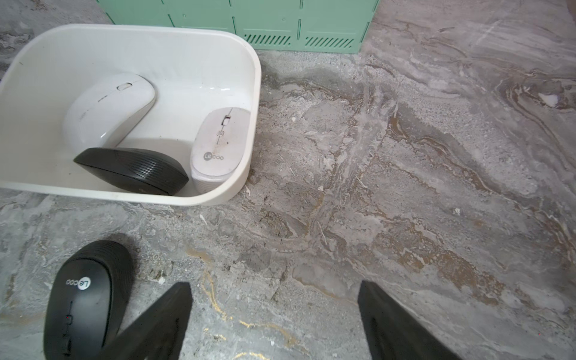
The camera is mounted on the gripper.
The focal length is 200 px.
**Question:** What is the depth value of the point at (495, 237)? Measure in inches.
**Answer:** 8.6

**Question:** what is distance of the point at (145, 307) to the camera
Measure in inches.
**Answer:** 7.4

**Question:** For this image, determine the depth of the point at (165, 67). Measure in inches.
**Answer:** 9.0

**Question:** depth check: the point at (449, 72) vs the point at (175, 226), which is farther
**Answer:** point at (449, 72)

**Question:** At what distance from the camera does the point at (374, 47) appear? Measure in inches.
**Answer:** 11.2

**Question:** Distance of the point at (115, 311) from the lens? Measure in inches.
**Answer:** 6.8

